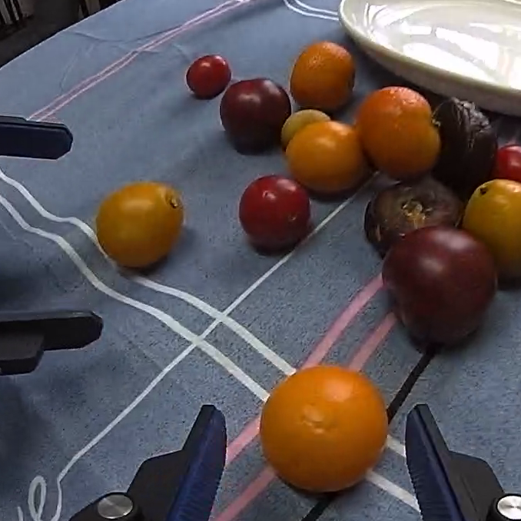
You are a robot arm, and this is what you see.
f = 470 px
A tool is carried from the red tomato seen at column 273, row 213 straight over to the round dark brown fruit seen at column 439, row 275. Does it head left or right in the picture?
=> Right.
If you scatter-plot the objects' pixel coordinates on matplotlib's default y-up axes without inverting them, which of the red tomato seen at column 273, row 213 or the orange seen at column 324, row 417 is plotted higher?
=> The orange.
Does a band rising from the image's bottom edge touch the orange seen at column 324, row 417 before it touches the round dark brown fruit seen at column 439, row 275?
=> Yes.
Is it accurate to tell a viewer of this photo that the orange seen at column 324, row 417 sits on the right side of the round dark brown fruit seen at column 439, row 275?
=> No.
